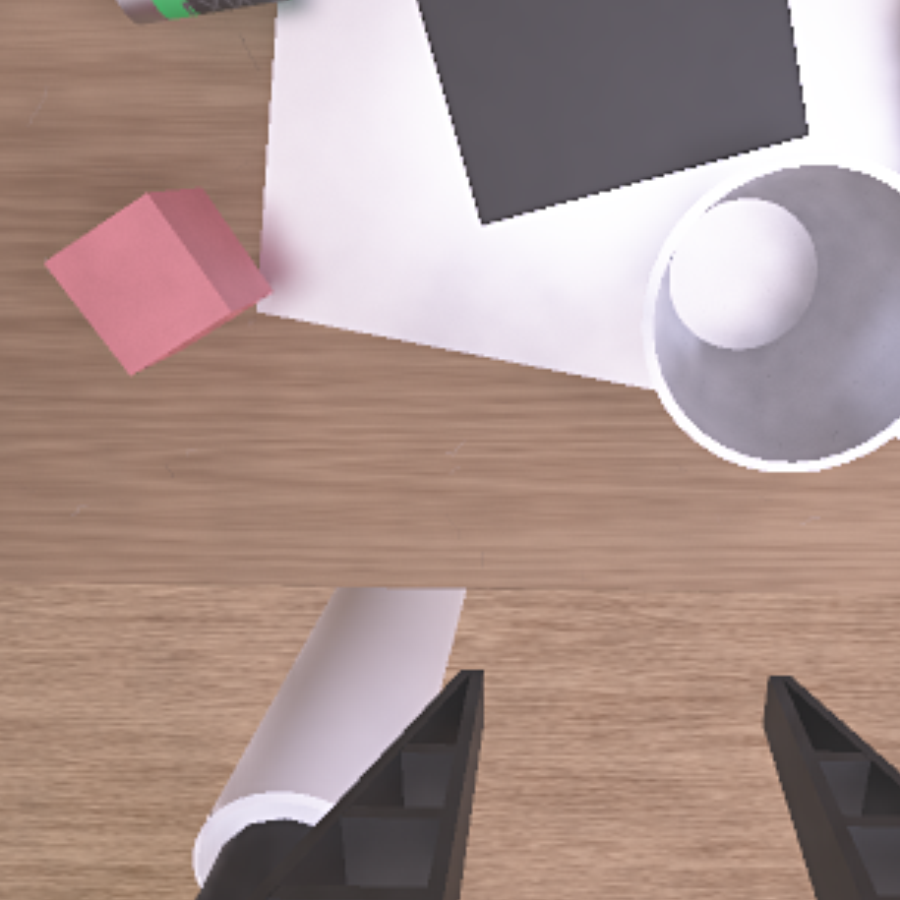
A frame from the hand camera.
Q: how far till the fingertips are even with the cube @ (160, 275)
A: Roughly 17.7 centimeters.
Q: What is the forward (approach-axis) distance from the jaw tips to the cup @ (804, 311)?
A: Roughly 21.3 centimeters.
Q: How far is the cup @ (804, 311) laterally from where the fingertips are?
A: 7.8 centimeters right.
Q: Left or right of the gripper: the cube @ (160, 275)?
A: Left.
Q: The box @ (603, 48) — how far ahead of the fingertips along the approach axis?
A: Roughly 14.2 centimeters.
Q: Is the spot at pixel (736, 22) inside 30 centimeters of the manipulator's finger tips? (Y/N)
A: Y.
